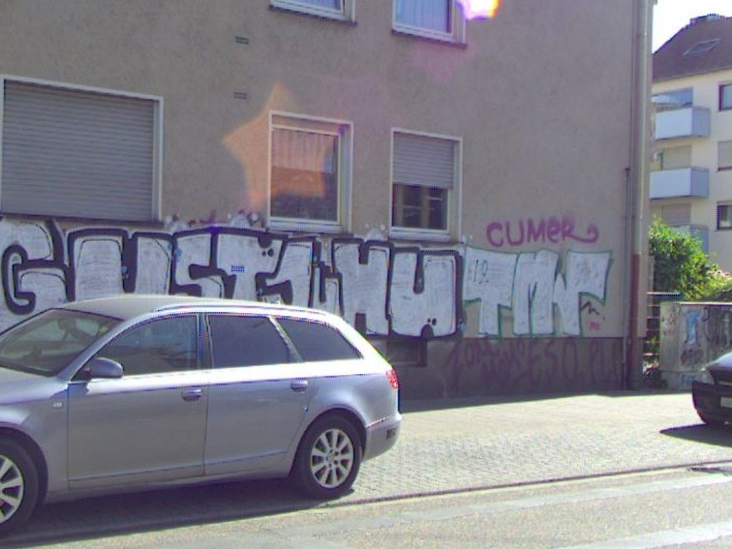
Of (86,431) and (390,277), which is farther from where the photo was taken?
(390,277)

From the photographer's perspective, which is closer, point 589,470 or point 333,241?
point 589,470

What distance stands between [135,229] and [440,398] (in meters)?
4.81

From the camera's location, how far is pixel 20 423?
241 inches

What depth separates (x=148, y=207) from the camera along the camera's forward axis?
12.0m

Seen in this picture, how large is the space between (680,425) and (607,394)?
2.72 m

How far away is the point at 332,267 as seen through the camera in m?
13.8

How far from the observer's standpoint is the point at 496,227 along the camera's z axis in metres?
16.1

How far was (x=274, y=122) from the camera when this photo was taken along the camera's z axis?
13357mm

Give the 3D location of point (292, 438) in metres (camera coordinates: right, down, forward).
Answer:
(-0.57, 1.20, 7.78)

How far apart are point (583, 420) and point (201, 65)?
20.0ft

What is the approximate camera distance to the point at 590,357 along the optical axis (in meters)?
17.7

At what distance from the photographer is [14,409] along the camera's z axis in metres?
6.10

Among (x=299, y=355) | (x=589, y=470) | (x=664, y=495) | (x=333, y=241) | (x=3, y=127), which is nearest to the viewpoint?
(x=299, y=355)

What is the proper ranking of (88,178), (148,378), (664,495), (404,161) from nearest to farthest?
1. (148,378)
2. (664,495)
3. (88,178)
4. (404,161)

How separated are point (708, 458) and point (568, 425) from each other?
1963 millimetres

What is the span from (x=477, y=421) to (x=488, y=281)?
405 cm

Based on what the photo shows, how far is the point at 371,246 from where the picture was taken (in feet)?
47.0

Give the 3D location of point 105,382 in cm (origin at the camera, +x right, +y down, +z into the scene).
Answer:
(-174, 70, 666)

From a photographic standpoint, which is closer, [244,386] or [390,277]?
[244,386]

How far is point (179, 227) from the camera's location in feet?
40.0

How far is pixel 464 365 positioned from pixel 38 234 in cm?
716

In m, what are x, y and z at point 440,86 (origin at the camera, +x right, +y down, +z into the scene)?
(0.99, -2.60, 15.25)
